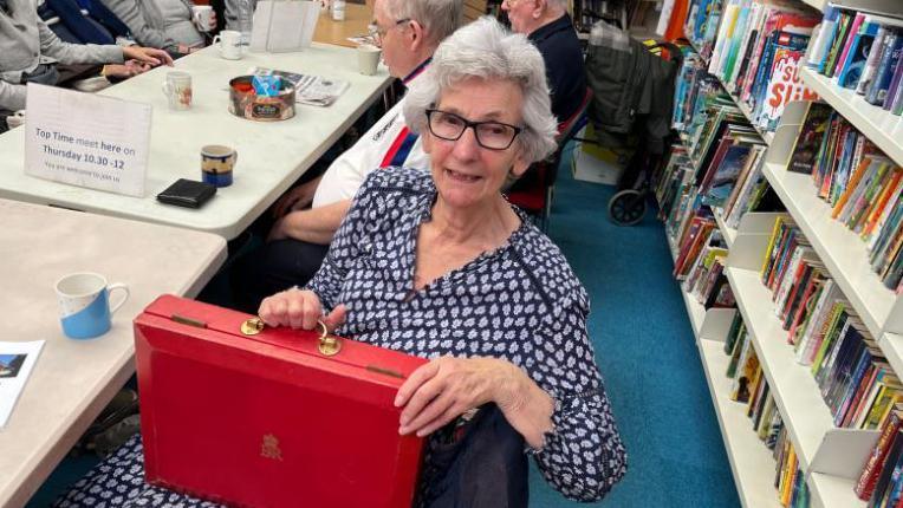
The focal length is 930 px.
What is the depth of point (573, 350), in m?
1.385
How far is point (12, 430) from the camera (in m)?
1.172
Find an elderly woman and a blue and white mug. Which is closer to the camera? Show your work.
Elderly woman: at (472, 273), depth ~ 143.4 cm
Blue and white mug: at (86, 304), depth ~ 128.9 cm
Comparison: 128.9 < 143.4
Closer to the camera: blue and white mug
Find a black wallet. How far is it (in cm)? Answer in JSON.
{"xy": [187, 193], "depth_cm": 169.3}
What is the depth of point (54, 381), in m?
1.248
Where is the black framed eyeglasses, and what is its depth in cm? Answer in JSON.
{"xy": [480, 129], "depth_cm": 144.5}
